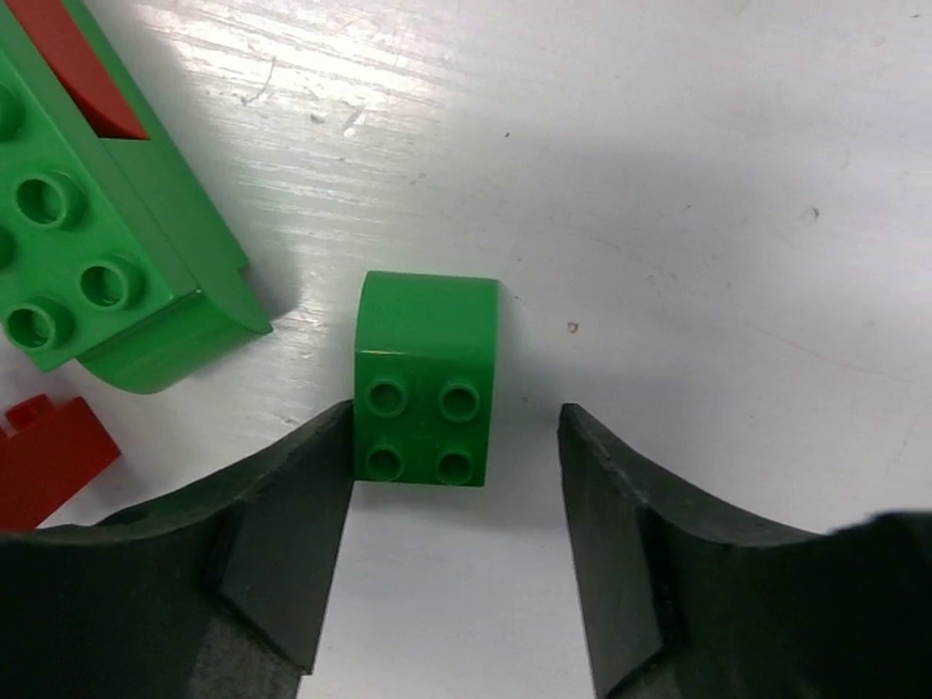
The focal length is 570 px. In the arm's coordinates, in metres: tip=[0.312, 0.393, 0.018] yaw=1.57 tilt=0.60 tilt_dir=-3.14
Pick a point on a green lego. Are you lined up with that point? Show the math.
Green lego: at (425, 328)
Where the gripper would land, going straight down: (456, 417)
Error right in the image ≈ -0.005 m
Error up in the image ≈ 0.029 m
Image right, in the arm's axes = (cos(yaw), sin(yaw)) = (cos(1.57), sin(1.57)) = (0.001, 1.000)
Image up, in the arm's axes = (-sin(yaw), cos(yaw)) = (-1.000, 0.001)
Move = error right · image right + error up · image up = -0.005 · (0.001, 1.000) + 0.029 · (-1.000, 0.001) = (-0.029, -0.005) m
New position = tip + move = (0.312, 0.393) + (-0.029, -0.005) = (0.283, 0.388) m
Length of the move = √((-0.029)² + (-0.005)²) = 0.029 m
Lined up (within 0.02 m)? 0.029 ≥ 0.02, so no
